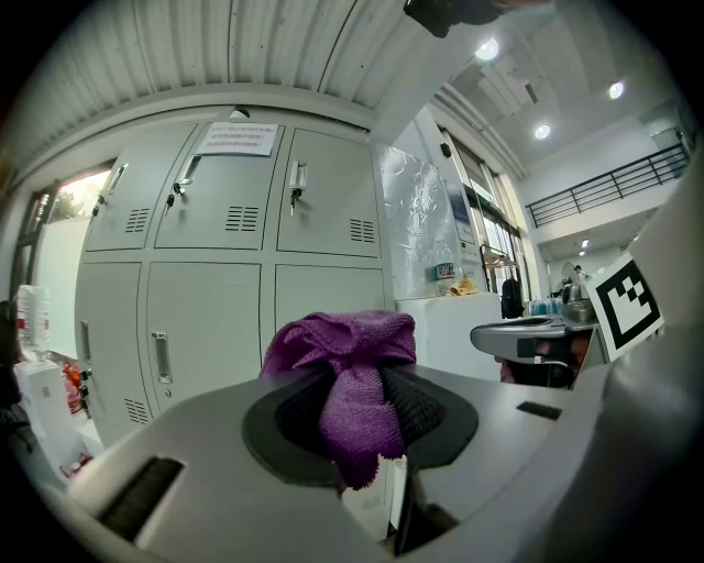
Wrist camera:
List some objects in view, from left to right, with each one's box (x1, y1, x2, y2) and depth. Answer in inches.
1. grey metal locker: [275, 265, 385, 330], 13.5 in
2. grey metal locker: [278, 129, 381, 257], 15.8 in
3. white cabinet: [396, 292, 502, 382], 15.8 in
4. clear water bottle: [435, 242, 455, 297], 21.4 in
5. green container: [435, 263, 455, 280], 21.5 in

